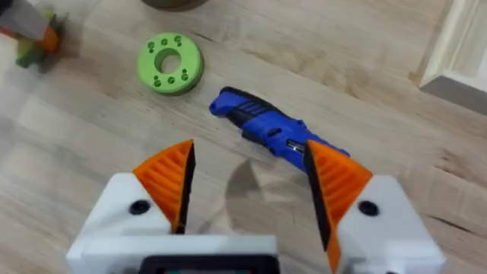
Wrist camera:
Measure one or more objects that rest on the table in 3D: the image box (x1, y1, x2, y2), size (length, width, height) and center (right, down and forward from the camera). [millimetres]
1. green plastic ring: [138, 33, 204, 96]; [90, 87, 21]; [-100, -99, 390] mm

